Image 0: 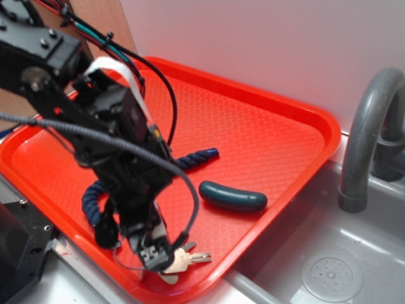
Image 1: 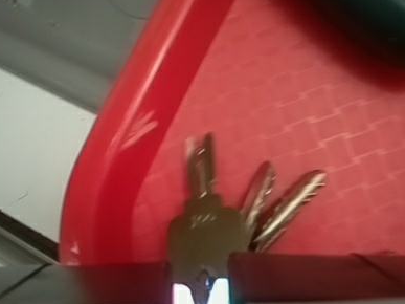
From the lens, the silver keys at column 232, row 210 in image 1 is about 102 millimetres away.
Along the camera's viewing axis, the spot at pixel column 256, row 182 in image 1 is 105 millimetres out.
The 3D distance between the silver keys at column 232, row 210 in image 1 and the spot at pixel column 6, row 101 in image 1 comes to 89 millimetres.
